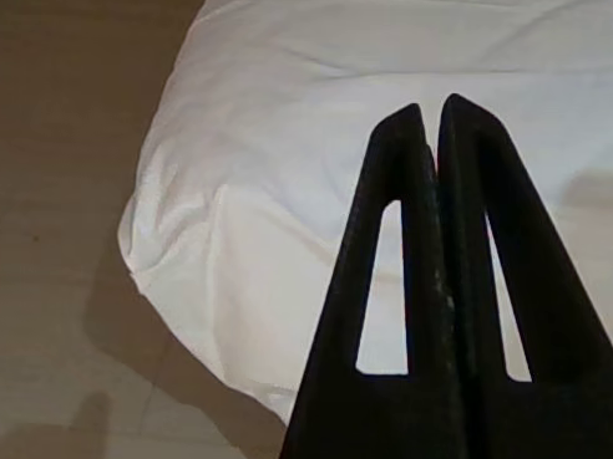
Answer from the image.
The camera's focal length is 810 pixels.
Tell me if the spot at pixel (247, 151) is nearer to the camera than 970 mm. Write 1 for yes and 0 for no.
1
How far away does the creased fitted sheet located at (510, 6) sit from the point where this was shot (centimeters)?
48.0 cm, roughly.
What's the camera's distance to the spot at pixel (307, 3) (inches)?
Roughly 19.3 in from the viewpoint.
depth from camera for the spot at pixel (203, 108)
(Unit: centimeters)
The depth is 44.7 cm.
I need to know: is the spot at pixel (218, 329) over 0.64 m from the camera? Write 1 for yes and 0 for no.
0
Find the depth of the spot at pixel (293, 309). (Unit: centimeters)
That's 45.3 cm.
